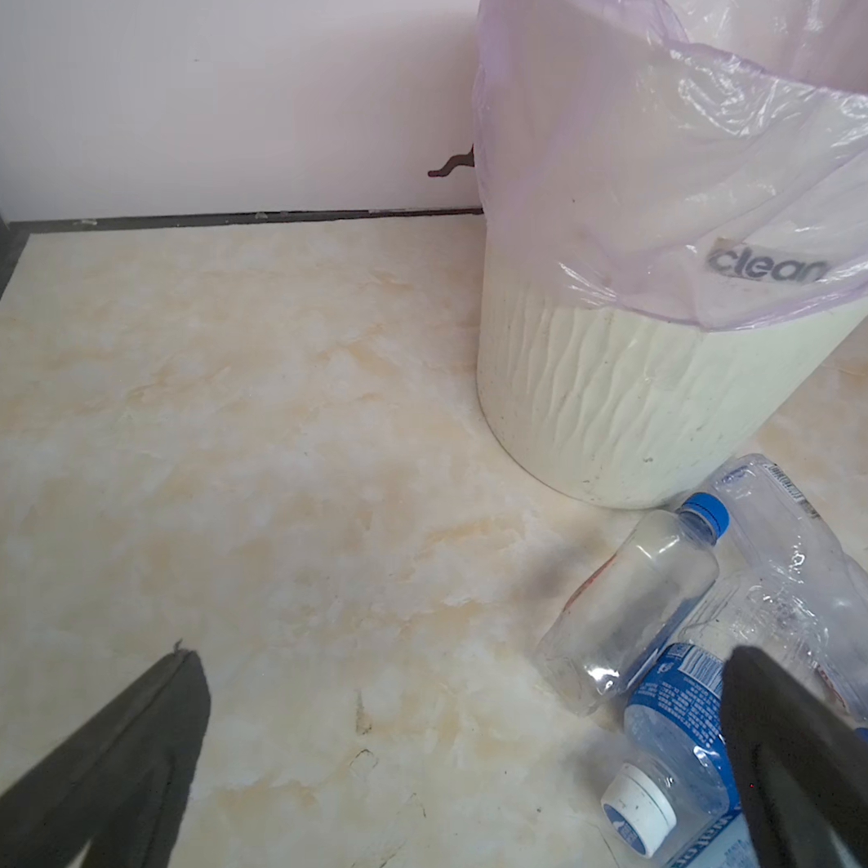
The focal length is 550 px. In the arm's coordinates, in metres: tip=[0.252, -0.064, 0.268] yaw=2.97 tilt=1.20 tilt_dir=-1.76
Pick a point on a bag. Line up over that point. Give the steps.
Bag: at (777, 107)
Going straight down, the gripper lands at: (422, 832)
Gap right in the image: about 0.104 m
Gap up in the image: about 0.154 m
Image right, in the arm's axes = (cos(yaw), sin(yaw)) = (cos(2.97), sin(2.97)) = (-0.985, 0.171)
Image up, in the arm's axes = (-sin(yaw), cos(yaw)) = (-0.171, -0.985)
Move = gap right * image right + gap up * image up = 0.104 * (-0.985, 0.171) + 0.154 * (-0.171, -0.985) = (-0.129, -0.134) m
Goal = tip + move = (0.252, -0.064) + (-0.129, -0.134) = (0.123, -0.198) m
Length of the move = sqrt((-0.129)^2 + (-0.134)^2) = 0.186 m
Lined up to begin with (within 0.02 m)? 0.186 >= 0.02, so no
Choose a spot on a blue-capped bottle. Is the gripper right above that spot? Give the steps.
Blue-capped bottle: at (625, 611)
Going straight down, the gripper lands at: (422, 832)
Gap right in the image: about 0.112 m
Gap up in the image: about 0.090 m
Image right, in the arm's axes = (cos(yaw), sin(yaw)) = (cos(2.97), sin(2.97)) = (-0.985, 0.171)
Image up, in the arm's axes = (-sin(yaw), cos(yaw)) = (-0.171, -0.985)
Move = gap right * image right + gap up * image up = 0.112 * (-0.985, 0.171) + 0.090 * (-0.171, -0.985) = (-0.126, -0.069) m
Goal = tip + move = (0.252, -0.064) + (-0.126, -0.069) = (0.126, -0.133) m
Length of the move = sqrt((-0.126)^2 + (-0.069)^2) = 0.144 m
Lined up (within 0.02 m)? 0.144 >= 0.02, so no
